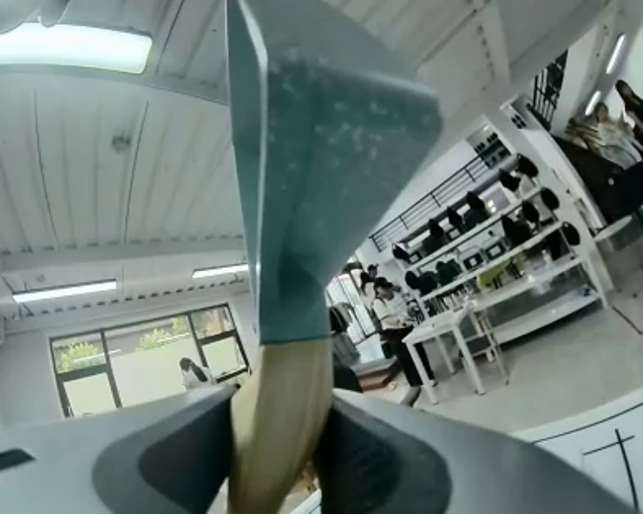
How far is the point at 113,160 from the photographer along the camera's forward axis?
1343mm

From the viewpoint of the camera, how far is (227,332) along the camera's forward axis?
4.367 metres

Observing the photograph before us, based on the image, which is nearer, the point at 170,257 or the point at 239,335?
the point at 170,257

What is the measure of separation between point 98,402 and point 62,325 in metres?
1.312

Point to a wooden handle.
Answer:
[266, 482]

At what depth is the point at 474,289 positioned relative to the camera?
14.962 feet

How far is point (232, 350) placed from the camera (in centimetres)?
427.4

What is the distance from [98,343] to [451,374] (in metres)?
5.086

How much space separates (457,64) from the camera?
215.1 cm

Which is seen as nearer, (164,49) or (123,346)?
(164,49)

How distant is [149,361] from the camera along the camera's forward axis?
322.6 centimetres

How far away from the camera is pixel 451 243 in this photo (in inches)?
111.96

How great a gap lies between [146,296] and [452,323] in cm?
430.3

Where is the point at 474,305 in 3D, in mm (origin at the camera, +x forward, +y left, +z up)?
(2633, -1756, -541)

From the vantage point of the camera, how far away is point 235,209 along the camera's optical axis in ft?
8.768

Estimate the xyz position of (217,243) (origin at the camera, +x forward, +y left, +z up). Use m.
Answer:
(2.967, 1.327, 0.175)

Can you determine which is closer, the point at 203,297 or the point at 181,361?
the point at 181,361

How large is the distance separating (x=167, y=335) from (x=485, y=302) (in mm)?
4740

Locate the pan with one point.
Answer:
[307,141]
